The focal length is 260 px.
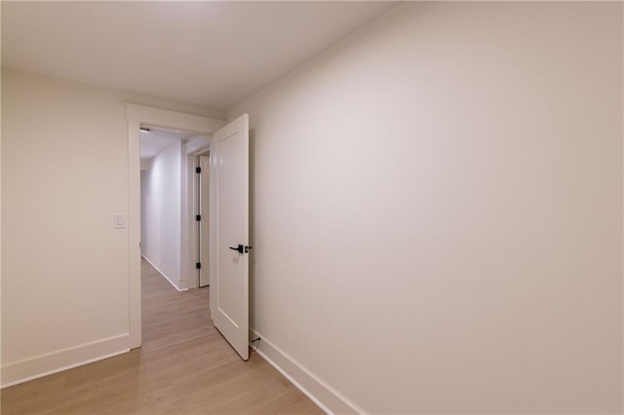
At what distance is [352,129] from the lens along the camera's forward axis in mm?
1551

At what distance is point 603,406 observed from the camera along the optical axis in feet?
2.63

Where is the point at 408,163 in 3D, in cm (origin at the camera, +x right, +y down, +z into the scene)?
(48, -22, 128)

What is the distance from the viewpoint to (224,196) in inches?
102

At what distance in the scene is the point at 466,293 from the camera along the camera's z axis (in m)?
1.09

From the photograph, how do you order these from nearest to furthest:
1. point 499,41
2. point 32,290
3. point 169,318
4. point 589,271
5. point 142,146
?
point 589,271 < point 499,41 < point 32,290 < point 169,318 < point 142,146

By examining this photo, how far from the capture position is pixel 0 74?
6.23ft

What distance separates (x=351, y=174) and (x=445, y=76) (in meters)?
0.67

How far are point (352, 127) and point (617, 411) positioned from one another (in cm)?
151

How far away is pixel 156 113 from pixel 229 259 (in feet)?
5.19

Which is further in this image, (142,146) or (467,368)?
(142,146)

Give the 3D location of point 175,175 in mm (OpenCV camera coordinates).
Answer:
(-2238, -518, 4180)

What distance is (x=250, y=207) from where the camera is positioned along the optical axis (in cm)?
253

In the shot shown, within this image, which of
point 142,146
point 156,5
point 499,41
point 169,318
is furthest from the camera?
point 142,146

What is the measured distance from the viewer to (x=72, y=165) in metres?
2.16

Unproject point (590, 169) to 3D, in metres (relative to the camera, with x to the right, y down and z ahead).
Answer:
(0.89, -0.12, 0.81)

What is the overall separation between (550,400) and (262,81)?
252 cm

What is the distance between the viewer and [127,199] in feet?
7.80

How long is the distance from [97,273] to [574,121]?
3220mm

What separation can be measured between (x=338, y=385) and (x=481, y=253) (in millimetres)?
1235

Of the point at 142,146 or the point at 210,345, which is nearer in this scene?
the point at 210,345

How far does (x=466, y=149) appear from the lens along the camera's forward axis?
3.55 feet
